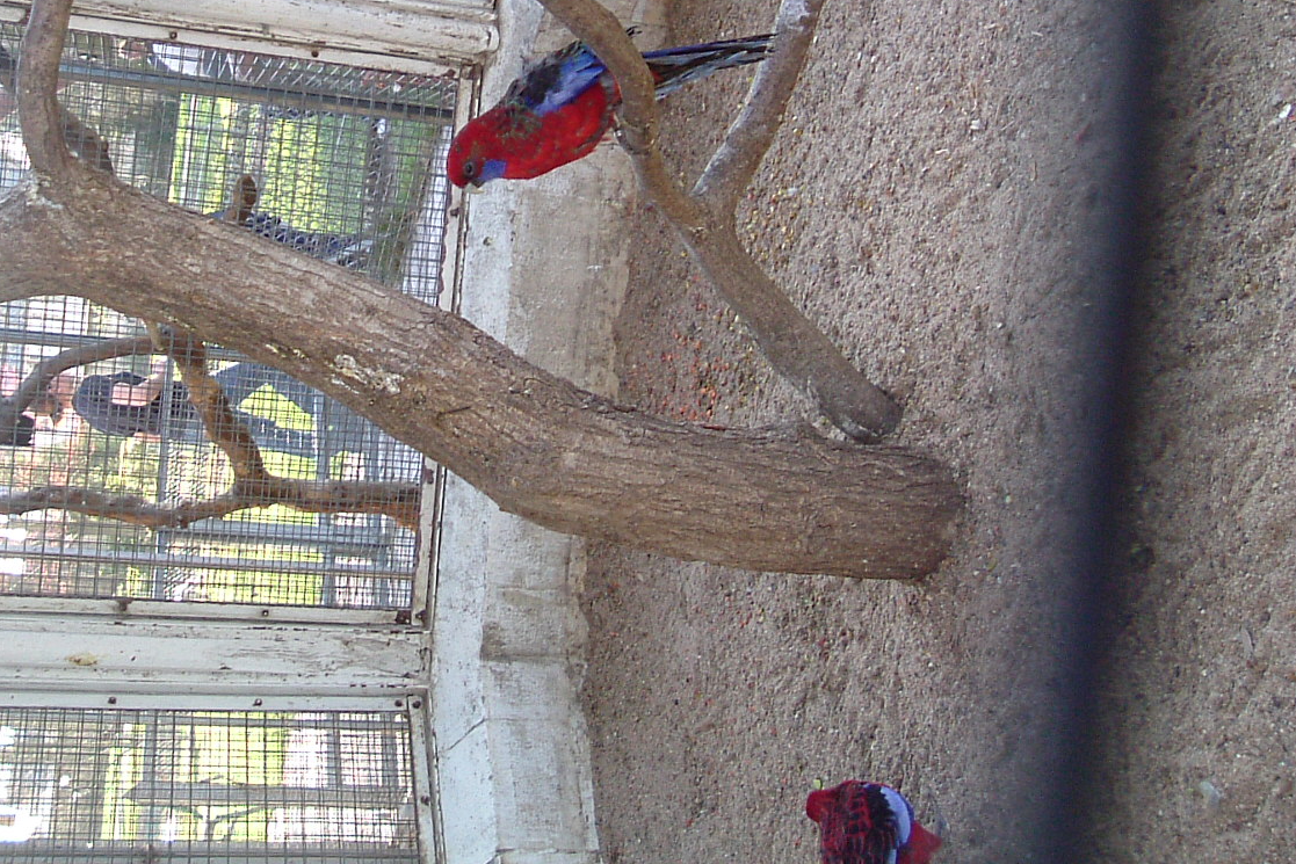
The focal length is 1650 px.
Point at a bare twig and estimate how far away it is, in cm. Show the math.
Position in the image: (214, 406)
Endpoints: (167, 327), (261, 486)
Size in the image = √((261 - 167)² + (486 - 327)²) = 185 px
Actual size ≈ 23.4 cm
Depth = focal length × actual size / size in the image = 1650 × 23.4 / 185 = 208.7 cm
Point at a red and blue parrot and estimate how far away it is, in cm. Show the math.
Position in the image: (572, 109)
Endpoints: (448, 162), (768, 35)
Size in the image = √((768 - 448)² + (162 - 35)²) = 344 px
Actual size ≈ 35.7 cm
Depth = focal length × actual size / size in the image = 1650 × 35.7 / 344 = 171.2 cm
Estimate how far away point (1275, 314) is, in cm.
125.3
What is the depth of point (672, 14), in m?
2.159
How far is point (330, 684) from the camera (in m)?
2.120
